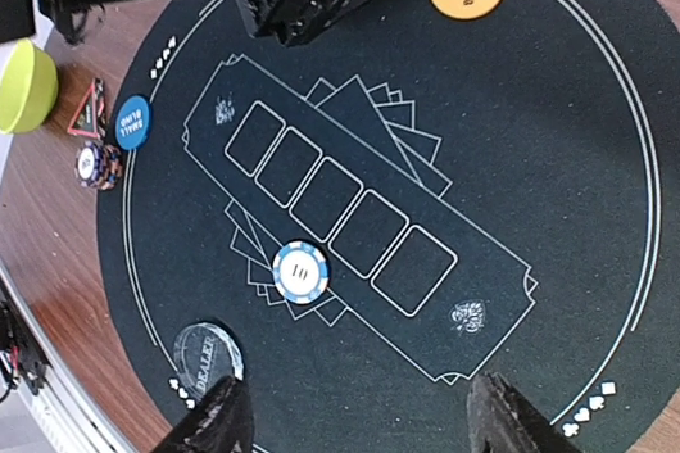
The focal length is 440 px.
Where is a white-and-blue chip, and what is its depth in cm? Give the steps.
Location: (299, 264)
Opposite edges: (300, 241), (300, 303)
Span in pixels = 303 - 241 = 62 px
Real span ≈ 4.0 cm
Depth = focal length × real span / span in pixels = 440 × 4.0 / 62 = 28.4 cm
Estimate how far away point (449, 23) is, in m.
0.26
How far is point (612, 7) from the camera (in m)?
0.22
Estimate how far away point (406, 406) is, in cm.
23.4
